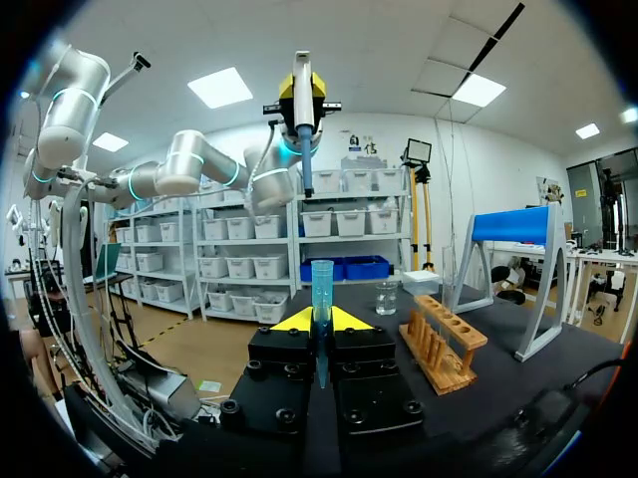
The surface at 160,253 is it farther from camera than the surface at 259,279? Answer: Yes
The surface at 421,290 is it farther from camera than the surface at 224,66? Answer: No
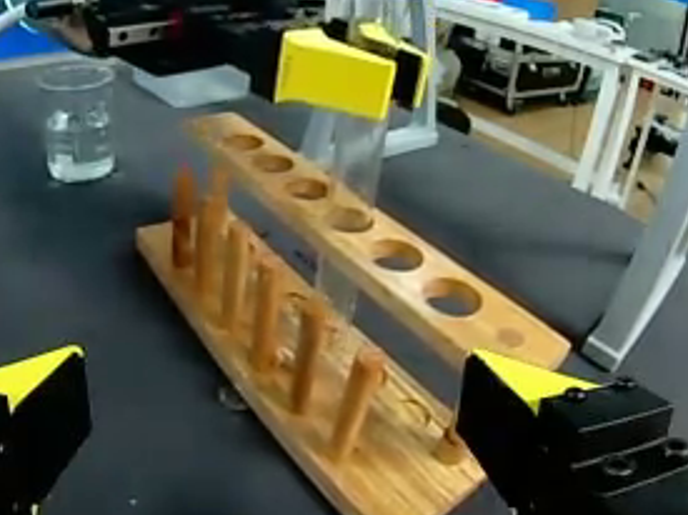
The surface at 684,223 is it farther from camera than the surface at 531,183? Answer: No
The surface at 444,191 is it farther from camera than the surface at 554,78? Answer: No
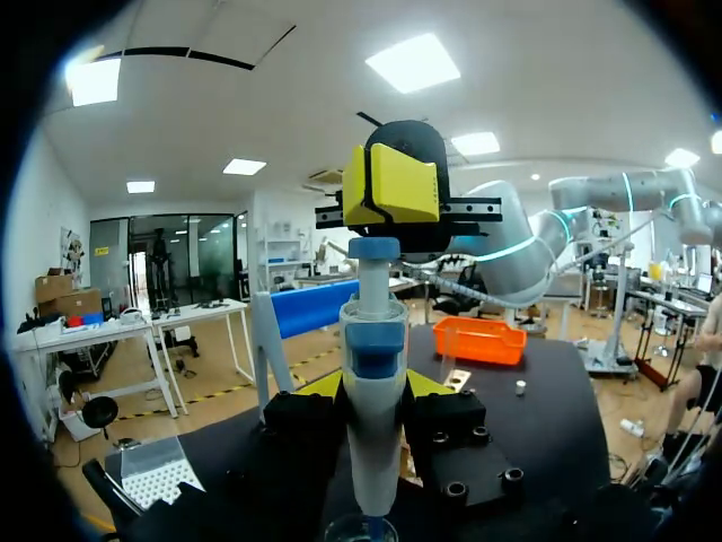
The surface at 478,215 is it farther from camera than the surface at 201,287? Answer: No
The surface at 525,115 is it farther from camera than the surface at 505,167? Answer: No
